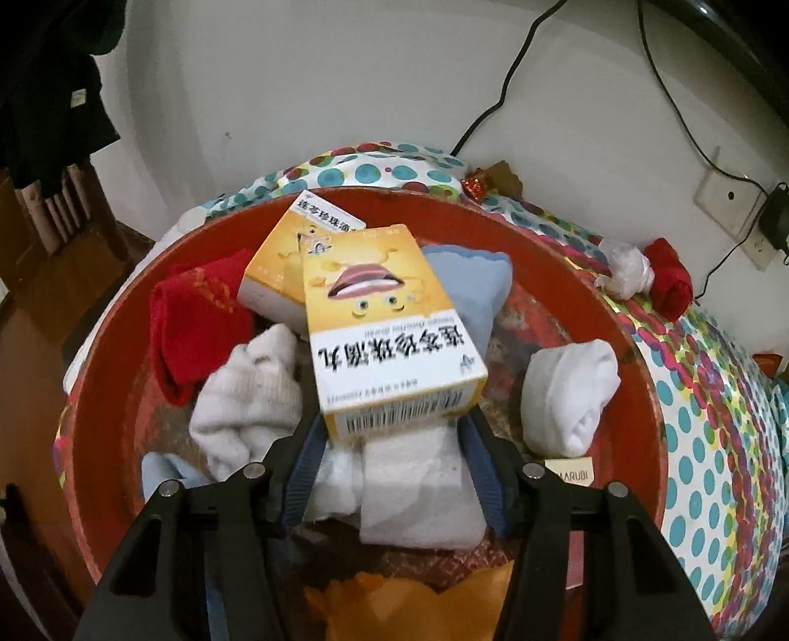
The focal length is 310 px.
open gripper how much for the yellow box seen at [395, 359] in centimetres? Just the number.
4.8
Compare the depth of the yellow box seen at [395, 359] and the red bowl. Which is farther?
red bowl
